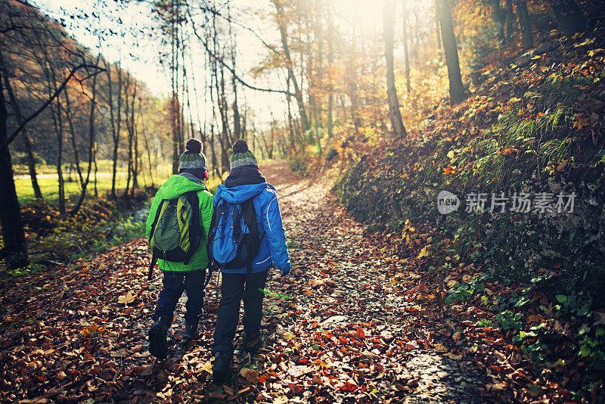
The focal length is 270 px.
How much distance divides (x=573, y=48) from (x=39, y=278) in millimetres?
13771

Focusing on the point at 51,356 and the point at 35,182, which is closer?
the point at 51,356

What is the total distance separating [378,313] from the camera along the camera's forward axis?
172 inches

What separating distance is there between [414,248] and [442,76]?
1186cm

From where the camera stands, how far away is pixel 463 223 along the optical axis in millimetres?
5441

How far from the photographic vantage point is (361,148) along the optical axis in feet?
44.6

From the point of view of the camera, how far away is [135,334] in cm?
406

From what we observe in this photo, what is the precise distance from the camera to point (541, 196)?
4.30 meters

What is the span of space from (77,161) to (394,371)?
17011 mm

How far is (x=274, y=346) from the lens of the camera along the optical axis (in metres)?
3.70

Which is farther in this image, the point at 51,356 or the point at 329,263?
the point at 329,263

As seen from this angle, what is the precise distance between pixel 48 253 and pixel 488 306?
37.4 ft

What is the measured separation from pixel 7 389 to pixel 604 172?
772 cm

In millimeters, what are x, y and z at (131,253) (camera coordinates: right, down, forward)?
(-4874, 1452, 7793)

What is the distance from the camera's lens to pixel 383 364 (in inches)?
131

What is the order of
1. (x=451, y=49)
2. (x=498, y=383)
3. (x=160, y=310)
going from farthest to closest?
(x=451, y=49), (x=160, y=310), (x=498, y=383)

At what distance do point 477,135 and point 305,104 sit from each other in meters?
13.6

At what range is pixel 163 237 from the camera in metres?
3.32

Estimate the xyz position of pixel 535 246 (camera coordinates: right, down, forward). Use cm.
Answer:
(344, 65, 404)

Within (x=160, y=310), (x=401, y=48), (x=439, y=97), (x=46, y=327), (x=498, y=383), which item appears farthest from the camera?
(x=401, y=48)

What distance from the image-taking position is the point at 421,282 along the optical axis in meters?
5.01

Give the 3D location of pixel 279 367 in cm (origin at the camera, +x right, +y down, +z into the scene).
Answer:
(-28, 202, 335)

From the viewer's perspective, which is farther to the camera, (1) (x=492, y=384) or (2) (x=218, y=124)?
(2) (x=218, y=124)
